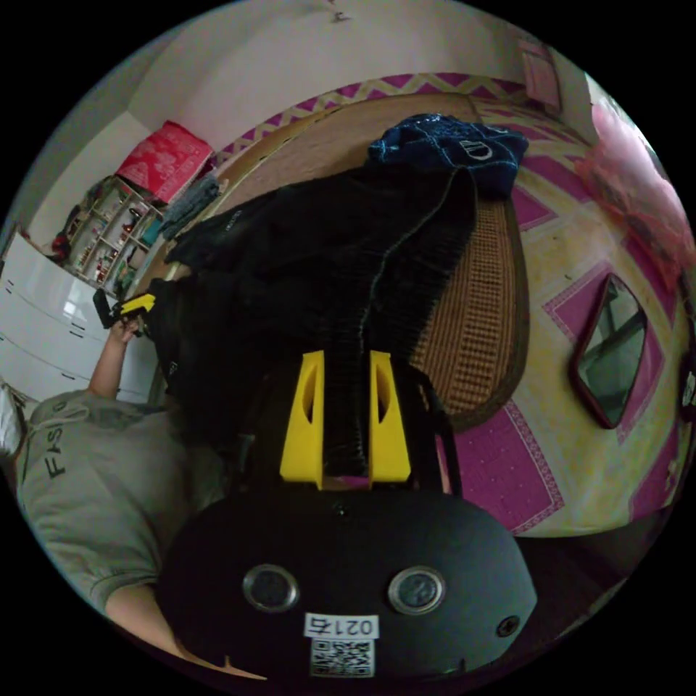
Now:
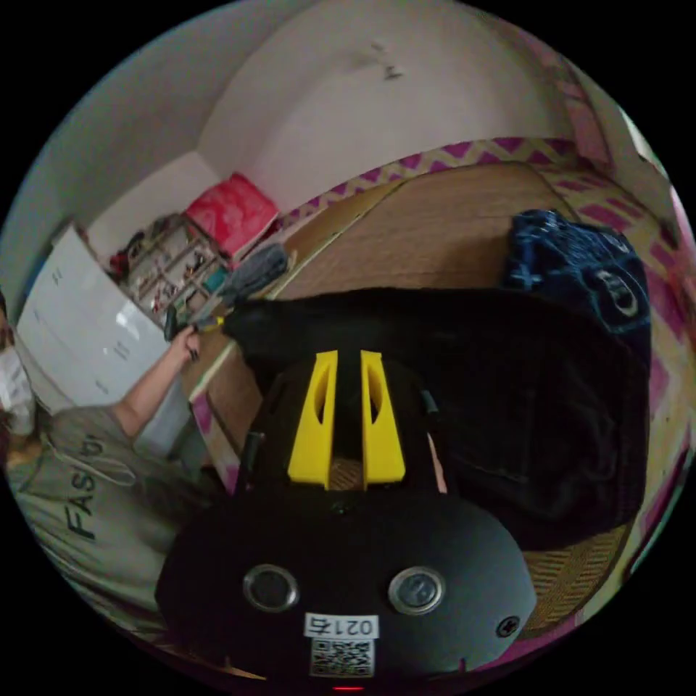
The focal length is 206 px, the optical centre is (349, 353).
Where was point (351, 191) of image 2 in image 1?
[286, 121]
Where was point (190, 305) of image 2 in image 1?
[131, 263]
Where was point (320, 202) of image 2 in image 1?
[254, 135]
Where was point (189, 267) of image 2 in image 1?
[126, 225]
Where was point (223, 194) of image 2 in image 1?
[154, 144]
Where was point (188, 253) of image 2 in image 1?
[123, 212]
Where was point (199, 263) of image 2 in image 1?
[135, 219]
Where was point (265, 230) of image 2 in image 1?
[199, 170]
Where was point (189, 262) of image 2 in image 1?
[125, 220]
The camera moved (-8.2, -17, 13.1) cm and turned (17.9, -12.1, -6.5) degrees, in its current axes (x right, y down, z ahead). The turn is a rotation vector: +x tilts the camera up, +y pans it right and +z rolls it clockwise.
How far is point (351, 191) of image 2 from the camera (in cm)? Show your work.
In image 1: (286, 121)
Lens distortion: too large to triangulate
Estimated depth ≈ 183.2 cm
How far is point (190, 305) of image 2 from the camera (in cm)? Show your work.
In image 1: (131, 263)
Lens distortion: too large to triangulate
Estimated depth ≈ 237.1 cm
